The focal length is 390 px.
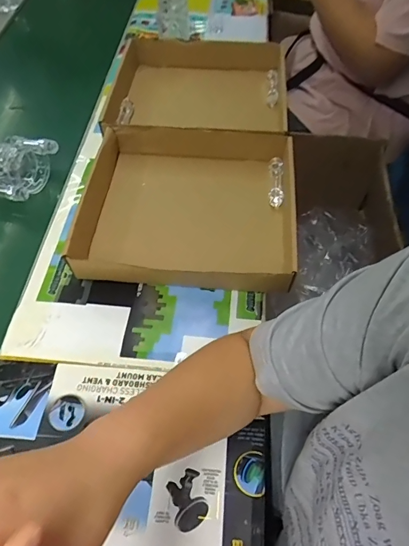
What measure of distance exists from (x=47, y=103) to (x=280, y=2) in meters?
0.749

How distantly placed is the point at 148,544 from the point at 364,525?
20.9 cm

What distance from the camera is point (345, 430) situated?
1.034 feet

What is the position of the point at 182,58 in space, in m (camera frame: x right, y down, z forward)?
(-0.047, -0.453, 0.818)

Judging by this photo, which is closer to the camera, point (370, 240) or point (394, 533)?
point (394, 533)

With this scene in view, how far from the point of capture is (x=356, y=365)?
28.9 centimetres

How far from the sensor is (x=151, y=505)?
0.400 metres

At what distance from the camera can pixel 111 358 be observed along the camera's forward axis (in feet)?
1.596

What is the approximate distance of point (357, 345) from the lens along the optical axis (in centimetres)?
28.5

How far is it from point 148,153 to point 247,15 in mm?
535

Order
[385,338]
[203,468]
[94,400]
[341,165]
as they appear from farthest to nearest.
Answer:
[341,165], [94,400], [203,468], [385,338]

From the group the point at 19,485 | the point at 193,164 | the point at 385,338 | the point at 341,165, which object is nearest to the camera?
the point at 19,485

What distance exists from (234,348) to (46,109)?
105.7cm

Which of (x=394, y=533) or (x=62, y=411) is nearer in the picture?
(x=394, y=533)

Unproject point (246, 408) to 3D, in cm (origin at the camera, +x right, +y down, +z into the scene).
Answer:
(4.2, 13.3, 37.9)

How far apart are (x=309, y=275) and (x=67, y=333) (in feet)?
2.030

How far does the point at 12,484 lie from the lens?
18.2cm

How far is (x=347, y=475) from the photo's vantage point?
312mm

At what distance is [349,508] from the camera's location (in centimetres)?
30.9

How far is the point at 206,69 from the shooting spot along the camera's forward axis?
822 mm

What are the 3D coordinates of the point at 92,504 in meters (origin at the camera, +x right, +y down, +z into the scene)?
(-0.060, 0.123, 0.206)

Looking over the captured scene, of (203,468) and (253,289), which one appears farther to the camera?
(253,289)

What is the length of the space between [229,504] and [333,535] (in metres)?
0.118
